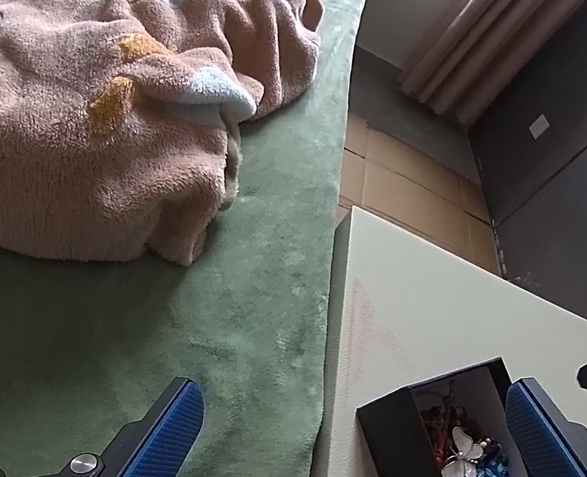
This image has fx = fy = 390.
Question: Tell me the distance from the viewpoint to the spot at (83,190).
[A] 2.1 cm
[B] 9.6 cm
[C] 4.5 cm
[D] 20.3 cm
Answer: [D]

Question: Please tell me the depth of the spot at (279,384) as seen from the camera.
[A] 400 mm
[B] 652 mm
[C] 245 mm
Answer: [C]

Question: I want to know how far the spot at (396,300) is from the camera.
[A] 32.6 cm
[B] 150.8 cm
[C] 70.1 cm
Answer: [A]

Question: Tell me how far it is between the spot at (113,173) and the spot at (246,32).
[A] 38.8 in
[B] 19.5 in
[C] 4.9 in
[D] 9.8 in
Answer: [D]

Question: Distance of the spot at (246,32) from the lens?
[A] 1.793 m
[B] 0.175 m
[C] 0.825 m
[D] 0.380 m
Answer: [D]

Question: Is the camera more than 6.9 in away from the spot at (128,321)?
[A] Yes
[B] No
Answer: [A]

